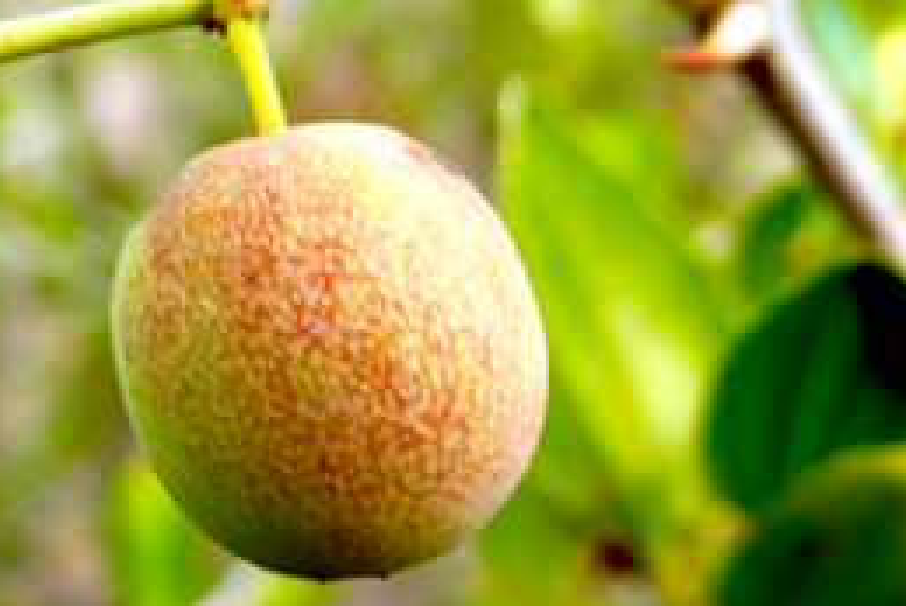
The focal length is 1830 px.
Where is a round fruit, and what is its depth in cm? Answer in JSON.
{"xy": [330, 352], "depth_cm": 5.4}
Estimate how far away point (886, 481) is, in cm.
8.0
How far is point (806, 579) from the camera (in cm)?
8.6
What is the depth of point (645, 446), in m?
0.097
